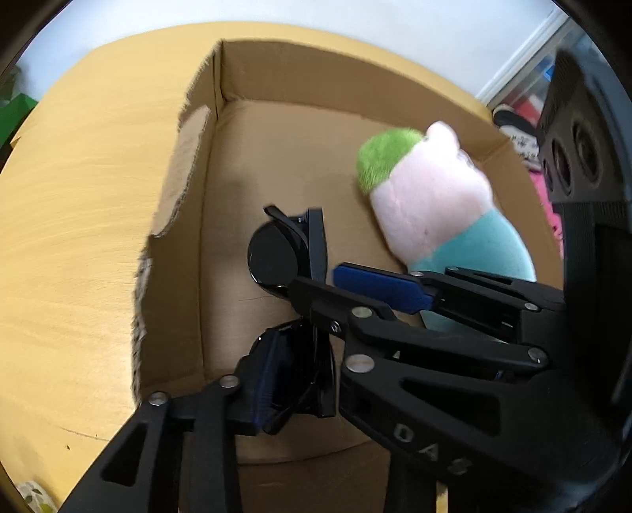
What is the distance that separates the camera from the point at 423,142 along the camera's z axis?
0.15 metres

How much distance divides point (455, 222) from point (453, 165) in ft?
0.13

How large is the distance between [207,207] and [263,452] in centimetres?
17.6

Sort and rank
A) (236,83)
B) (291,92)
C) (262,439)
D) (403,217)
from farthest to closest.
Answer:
(291,92) > (236,83) > (403,217) > (262,439)

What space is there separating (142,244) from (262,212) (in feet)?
0.31

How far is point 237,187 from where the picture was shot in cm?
17.4

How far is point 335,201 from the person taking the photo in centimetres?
19.6

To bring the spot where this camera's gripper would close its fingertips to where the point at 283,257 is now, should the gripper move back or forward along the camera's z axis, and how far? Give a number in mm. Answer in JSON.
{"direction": "forward", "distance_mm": 22}

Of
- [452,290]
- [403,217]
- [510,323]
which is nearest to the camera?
[510,323]

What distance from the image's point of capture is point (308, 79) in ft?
0.63

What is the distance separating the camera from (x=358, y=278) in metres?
0.13

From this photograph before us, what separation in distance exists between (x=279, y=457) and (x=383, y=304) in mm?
128

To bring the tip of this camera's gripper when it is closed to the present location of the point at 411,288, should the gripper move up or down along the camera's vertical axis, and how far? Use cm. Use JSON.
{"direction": "up", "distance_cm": 2.7}

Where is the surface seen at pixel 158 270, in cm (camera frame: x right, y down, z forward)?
(-6.6, -0.1, 9.0)

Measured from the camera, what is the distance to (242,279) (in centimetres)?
15.5

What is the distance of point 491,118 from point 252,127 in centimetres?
86.0

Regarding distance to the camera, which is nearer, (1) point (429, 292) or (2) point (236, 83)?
(1) point (429, 292)

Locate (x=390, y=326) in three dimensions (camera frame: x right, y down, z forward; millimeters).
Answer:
(26, 18, 75)

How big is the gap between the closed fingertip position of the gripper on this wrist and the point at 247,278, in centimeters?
5.9

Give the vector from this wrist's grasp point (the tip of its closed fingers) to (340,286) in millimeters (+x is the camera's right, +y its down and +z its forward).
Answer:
(17, -26, 11)

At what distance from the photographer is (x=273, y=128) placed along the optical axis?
0.20 meters

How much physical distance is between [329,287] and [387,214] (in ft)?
0.31

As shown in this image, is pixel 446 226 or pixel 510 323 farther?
pixel 446 226

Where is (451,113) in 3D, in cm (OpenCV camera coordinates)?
(18.7, -21.3, 23.3)

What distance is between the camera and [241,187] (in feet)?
0.57

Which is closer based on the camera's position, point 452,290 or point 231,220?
point 452,290

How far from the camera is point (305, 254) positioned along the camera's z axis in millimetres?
148
